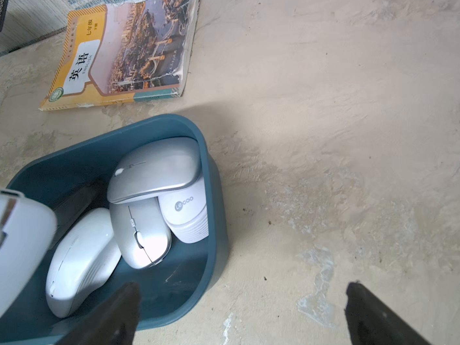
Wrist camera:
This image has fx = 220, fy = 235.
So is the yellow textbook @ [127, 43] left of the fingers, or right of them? left
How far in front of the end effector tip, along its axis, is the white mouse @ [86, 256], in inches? 4.2in
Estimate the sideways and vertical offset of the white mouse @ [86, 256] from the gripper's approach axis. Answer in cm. 16.6cm left, 9.0cm down
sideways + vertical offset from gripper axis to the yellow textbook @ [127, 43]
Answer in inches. 7.3in left, 4.1in up
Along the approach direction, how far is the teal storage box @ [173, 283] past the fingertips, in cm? 9.1cm
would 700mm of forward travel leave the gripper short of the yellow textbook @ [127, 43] no
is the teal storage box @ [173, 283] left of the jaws yes
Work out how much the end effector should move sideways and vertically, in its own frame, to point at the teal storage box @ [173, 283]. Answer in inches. 2.8in left, 4.2in down
